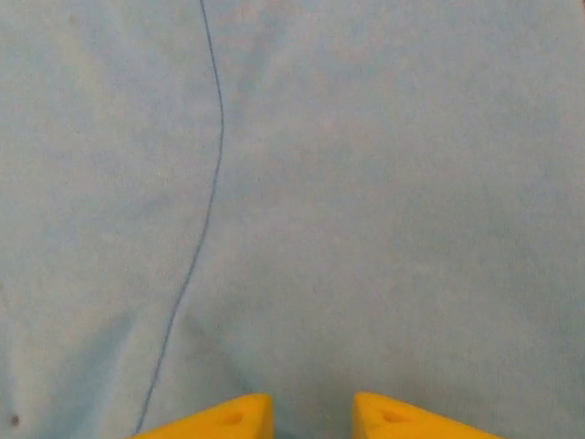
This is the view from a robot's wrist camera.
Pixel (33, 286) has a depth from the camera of 0.140 m.
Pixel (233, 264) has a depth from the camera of 0.123 m.
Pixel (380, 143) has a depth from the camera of 0.116 m.
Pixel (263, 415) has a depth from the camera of 0.079 m.
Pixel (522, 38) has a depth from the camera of 0.108 m.
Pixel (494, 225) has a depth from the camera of 0.107 m.
